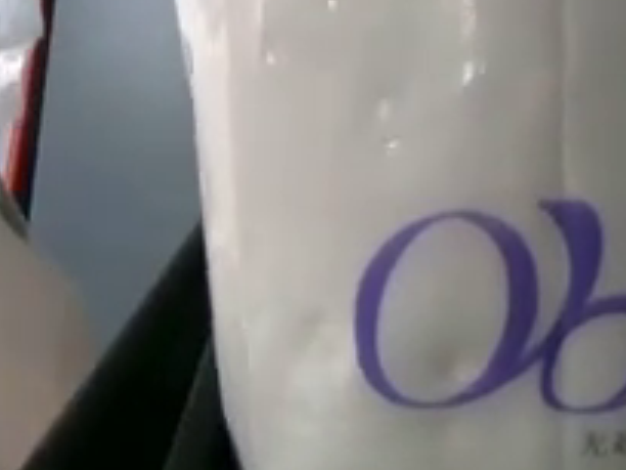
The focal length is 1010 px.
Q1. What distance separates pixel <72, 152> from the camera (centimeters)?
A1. I'd say 41.5 centimeters.

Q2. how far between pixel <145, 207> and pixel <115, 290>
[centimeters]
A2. I'd say 3.9 centimeters.

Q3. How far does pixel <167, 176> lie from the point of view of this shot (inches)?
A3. Approximately 15.4 inches.

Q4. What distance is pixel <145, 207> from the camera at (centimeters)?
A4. Close to 37.9 centimeters.

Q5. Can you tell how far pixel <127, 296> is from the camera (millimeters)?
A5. Approximately 349 millimeters.

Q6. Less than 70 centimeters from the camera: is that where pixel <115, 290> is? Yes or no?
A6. yes

